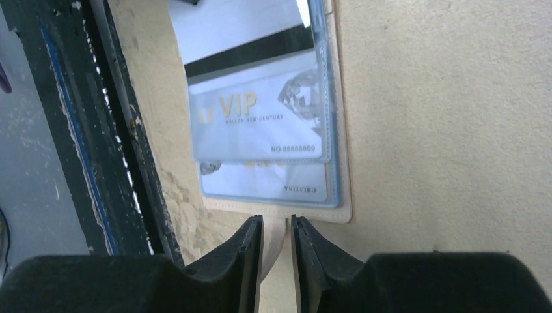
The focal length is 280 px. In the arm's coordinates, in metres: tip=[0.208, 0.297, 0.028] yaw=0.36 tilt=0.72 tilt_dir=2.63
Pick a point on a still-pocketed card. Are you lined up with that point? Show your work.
Still-pocketed card: at (259, 110)
Going straight down, the gripper lands at: (284, 205)
Offset right in the image ≈ -0.016 m
Offset up in the image ≈ 0.050 m
Image right, in the arm's axes = (cos(yaw), sin(yaw)) = (cos(0.36), sin(0.36)) = (0.936, 0.352)
Image up, in the arm's axes = (-sin(yaw), cos(yaw)) = (-0.352, 0.936)
Move = offset right × image right + offset up × image up = -0.016 × (0.936, 0.352) + 0.050 × (-0.352, 0.936) = (-0.033, 0.041) m
Goal = tip + move = (0.208, 0.297) + (-0.033, 0.041) = (0.175, 0.338) m
Distance to move = √((-0.033)² + 0.041²) = 0.053 m
Lined up (within 0.02 m)? 0.053 ≥ 0.02, so no
